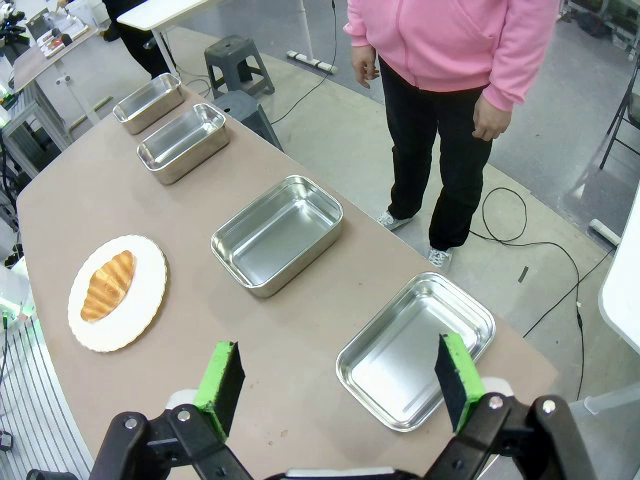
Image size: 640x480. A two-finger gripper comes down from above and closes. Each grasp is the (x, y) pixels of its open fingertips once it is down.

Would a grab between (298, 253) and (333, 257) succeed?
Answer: Yes

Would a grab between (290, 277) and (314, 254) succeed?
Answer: No

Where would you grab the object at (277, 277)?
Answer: [[280, 264], [325, 266]]

